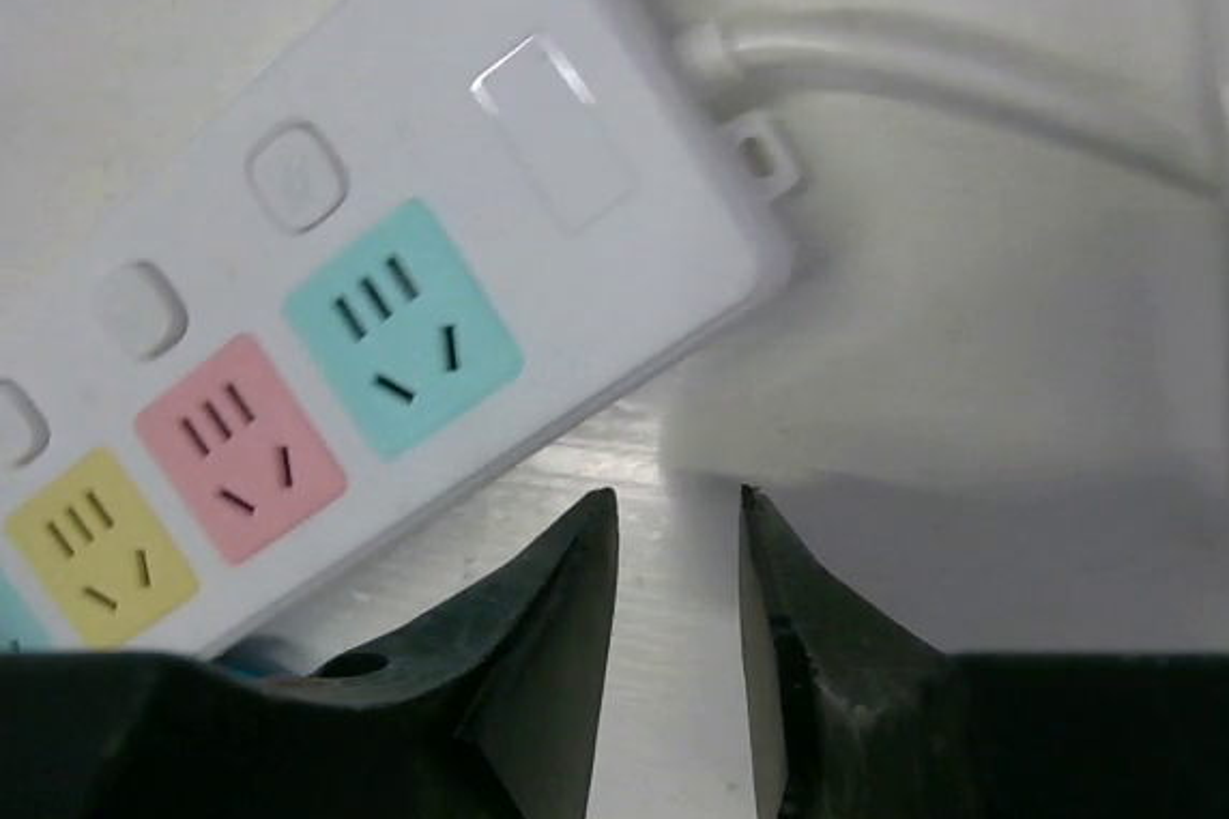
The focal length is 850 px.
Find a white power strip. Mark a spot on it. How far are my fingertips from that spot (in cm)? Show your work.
Where the fingertips would meet: at (674, 513), depth ≈ 14.9 cm
White power strip: at (465, 218), depth ≈ 13.8 cm
Ahead = object depth - fingertip depth = 13.8 - 14.9 = -1.1 cm
Right of the fingertips ≈ -3.4 cm
Down from the fingertips ≈ -5.0 cm
Distance = √(ahead² + right² + down²) = √((-1.1)² + (-3.4)² + (-5.0)²) = 6.1 cm
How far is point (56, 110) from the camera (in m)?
0.182
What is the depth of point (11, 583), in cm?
17.3
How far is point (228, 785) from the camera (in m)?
0.037
